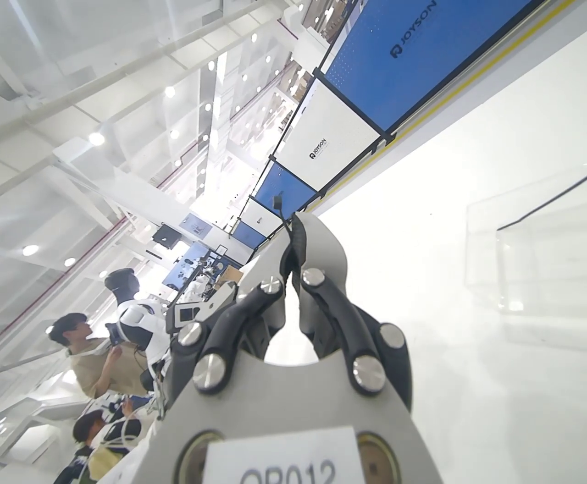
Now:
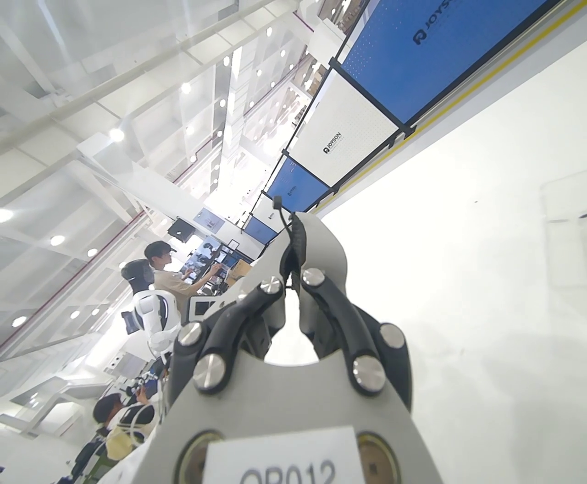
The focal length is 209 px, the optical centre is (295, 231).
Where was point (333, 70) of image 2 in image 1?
[317, 79]
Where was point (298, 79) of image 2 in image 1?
[284, 85]
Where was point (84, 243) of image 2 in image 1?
[60, 252]
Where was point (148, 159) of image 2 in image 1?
[130, 164]
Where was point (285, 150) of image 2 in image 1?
[272, 155]
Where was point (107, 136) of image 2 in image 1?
[86, 140]
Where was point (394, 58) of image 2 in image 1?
[374, 69]
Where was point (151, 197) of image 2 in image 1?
[134, 203]
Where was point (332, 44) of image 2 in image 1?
[316, 52]
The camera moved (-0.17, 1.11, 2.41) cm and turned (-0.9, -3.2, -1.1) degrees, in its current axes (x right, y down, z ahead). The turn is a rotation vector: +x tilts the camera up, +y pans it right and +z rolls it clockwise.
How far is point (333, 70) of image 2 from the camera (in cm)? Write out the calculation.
Same point in image 1: (317, 79)
Lens distortion: small
Corrected for the turn = (317, 79) rotated by (0.9, 3.2, 1.1) degrees = (332, 73)
Disparity in y = 73 - 70 = 3 px, too small to triangulate
Depth by eye: about 208.7 cm
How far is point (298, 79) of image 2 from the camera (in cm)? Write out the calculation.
Same point in image 1: (284, 85)
Lens distortion: small
Corrected for the turn = (284, 85) rotated by (0.9, 3.2, 1.1) degrees = (298, 80)
Disparity in y = 80 - 79 = 1 px, too small to triangulate
Depth by eye: about 618.3 cm
